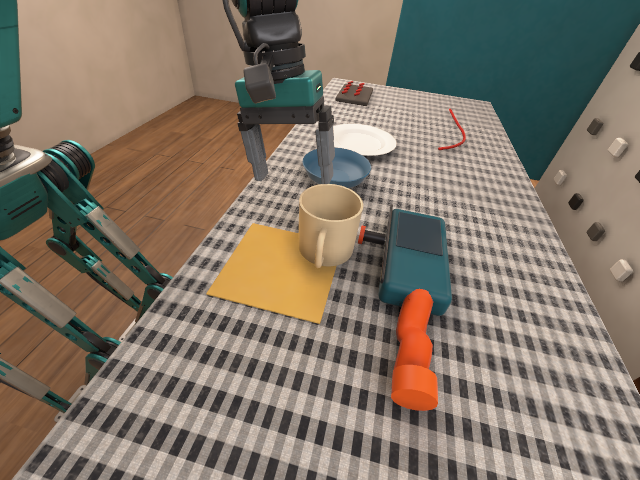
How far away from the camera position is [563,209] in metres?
1.402

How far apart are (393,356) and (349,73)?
275.5 cm

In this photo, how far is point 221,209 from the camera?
5.969 feet

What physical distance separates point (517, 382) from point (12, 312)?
1.700 meters

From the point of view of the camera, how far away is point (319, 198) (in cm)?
58.3

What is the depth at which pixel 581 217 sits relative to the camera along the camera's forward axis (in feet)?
4.177

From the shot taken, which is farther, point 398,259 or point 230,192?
point 230,192

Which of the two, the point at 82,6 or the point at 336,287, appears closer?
the point at 336,287

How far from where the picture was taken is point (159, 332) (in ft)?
1.467

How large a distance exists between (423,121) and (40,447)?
49.01 inches

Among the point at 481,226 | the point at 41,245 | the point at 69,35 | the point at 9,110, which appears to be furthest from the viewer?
the point at 69,35

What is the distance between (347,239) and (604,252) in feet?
3.731

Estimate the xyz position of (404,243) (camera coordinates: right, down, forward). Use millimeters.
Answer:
(150, 6, 550)

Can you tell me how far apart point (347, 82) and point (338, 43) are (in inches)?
60.85

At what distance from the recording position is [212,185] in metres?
1.994

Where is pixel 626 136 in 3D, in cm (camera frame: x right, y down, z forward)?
(111.8, -37.8, 113.3)

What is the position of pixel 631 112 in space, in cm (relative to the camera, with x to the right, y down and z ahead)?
(113.8, -46.6, 113.4)

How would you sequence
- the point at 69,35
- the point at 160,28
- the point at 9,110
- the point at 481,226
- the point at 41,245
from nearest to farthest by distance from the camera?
the point at 9,110, the point at 481,226, the point at 41,245, the point at 69,35, the point at 160,28

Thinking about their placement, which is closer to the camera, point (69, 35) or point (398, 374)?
point (398, 374)

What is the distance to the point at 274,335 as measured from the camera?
458 mm

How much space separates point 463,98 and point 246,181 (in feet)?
4.383

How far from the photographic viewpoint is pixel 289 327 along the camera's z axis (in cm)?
47.0

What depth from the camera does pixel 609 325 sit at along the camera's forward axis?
102.5 centimetres
